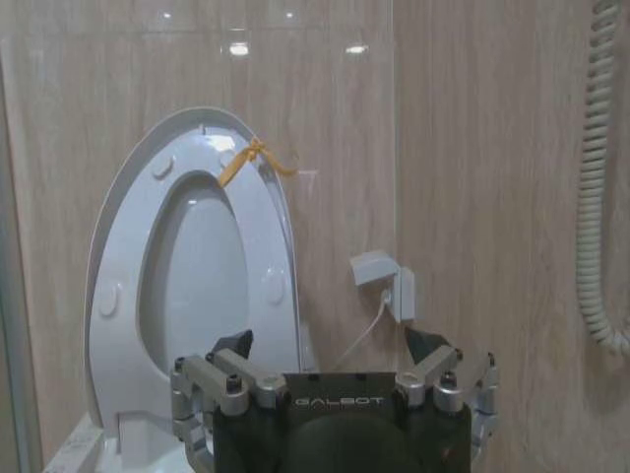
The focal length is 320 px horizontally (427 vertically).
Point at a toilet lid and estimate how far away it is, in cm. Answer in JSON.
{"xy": [191, 268], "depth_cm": 63.3}
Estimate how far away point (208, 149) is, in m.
0.621
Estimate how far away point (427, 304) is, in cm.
73.6
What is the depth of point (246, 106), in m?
0.892
